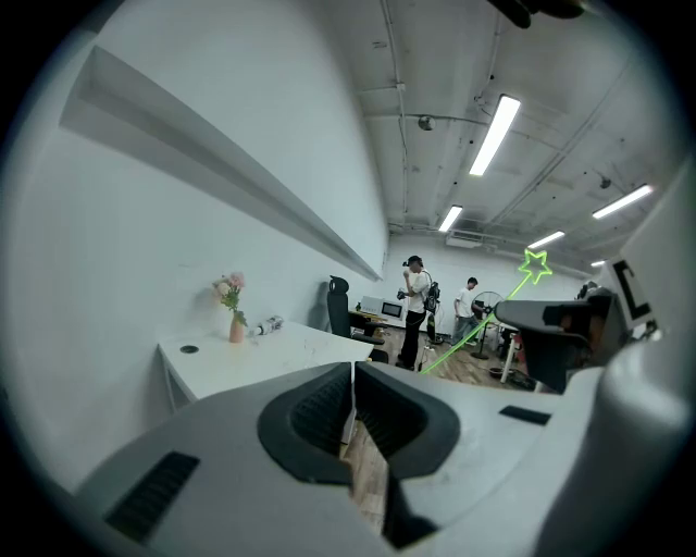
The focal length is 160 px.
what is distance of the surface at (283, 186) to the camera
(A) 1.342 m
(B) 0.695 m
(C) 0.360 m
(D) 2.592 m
B
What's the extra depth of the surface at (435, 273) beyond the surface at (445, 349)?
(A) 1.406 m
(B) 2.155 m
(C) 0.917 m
A
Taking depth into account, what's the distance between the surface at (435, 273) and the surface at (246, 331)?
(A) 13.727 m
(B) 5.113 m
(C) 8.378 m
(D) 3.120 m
B
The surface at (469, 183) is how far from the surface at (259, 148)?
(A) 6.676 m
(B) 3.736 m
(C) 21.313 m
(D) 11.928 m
B
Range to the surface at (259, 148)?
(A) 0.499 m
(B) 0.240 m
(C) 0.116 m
A
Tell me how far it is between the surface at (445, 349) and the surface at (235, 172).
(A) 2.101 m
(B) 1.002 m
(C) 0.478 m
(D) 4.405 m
D
